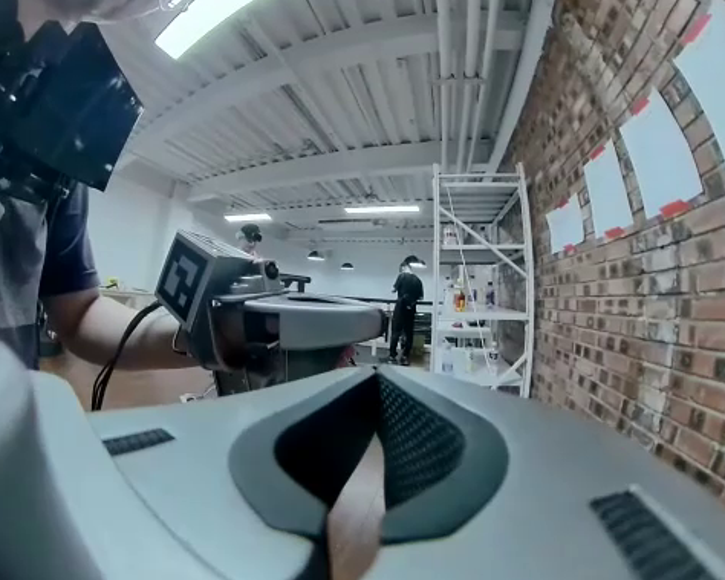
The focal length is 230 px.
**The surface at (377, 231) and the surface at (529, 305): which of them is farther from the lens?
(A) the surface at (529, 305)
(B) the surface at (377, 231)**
(B) the surface at (377, 231)

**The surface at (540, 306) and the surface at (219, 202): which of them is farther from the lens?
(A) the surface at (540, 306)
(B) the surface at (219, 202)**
(B) the surface at (219, 202)

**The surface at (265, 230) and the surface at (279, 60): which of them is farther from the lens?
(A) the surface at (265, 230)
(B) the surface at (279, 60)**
(A) the surface at (265, 230)

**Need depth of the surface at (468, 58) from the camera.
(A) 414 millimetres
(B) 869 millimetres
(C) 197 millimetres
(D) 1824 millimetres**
(B) 869 millimetres

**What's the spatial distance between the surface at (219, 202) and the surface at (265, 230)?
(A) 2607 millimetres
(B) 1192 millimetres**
(B) 1192 millimetres

